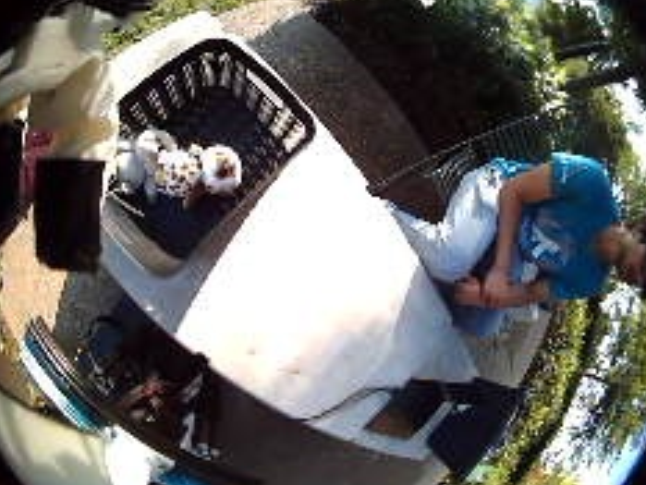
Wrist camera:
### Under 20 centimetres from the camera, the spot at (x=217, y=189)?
no

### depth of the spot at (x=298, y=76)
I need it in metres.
about 0.931 metres

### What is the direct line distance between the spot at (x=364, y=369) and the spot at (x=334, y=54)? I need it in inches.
about 62.4 inches

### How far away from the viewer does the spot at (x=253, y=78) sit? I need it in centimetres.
about 41.5 centimetres

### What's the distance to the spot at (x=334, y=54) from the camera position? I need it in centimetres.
about 99.1 centimetres

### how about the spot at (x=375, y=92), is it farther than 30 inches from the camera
yes

